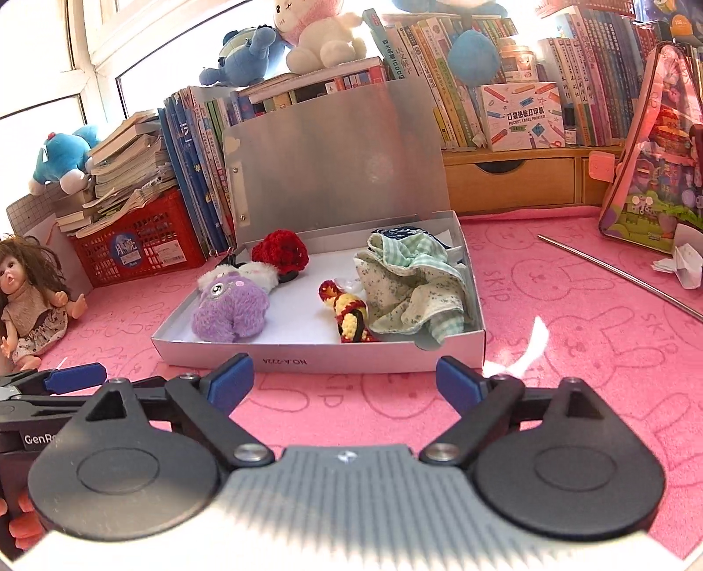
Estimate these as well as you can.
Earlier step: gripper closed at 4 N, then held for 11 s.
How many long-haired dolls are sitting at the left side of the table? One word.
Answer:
One
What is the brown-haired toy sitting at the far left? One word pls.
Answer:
Doll
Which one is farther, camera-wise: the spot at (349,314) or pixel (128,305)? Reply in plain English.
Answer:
Pixel (128,305) is farther.
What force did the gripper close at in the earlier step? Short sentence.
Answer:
The gripper closed at 4 N.
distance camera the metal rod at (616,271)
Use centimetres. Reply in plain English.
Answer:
It's roughly 25.1 centimeters from the lens.
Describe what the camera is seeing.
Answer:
A gripper faces an open shallow box holding soft toys and patterned fabric on a pink cloth, with books, plush toys and a doll around it.
